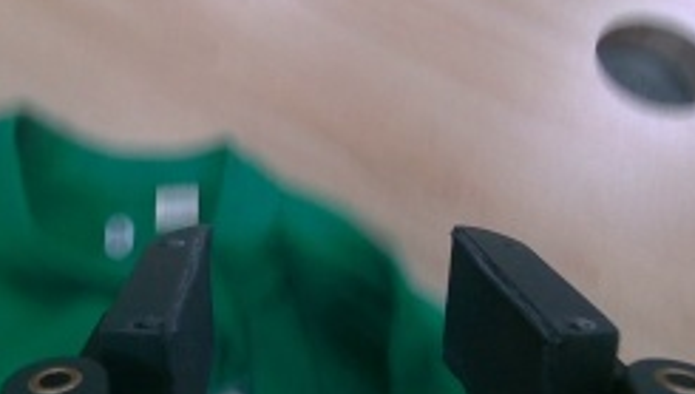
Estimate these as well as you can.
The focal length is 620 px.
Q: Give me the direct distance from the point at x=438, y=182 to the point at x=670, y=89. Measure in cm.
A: 10.8cm
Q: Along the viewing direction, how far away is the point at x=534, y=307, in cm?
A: 7.7cm
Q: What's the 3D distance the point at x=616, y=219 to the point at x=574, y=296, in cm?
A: 16.2cm
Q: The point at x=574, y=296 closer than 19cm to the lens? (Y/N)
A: Y
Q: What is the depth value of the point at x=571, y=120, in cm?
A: 24.9cm
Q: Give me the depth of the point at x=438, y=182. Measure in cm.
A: 22.7cm
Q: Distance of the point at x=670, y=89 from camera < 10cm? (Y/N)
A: N
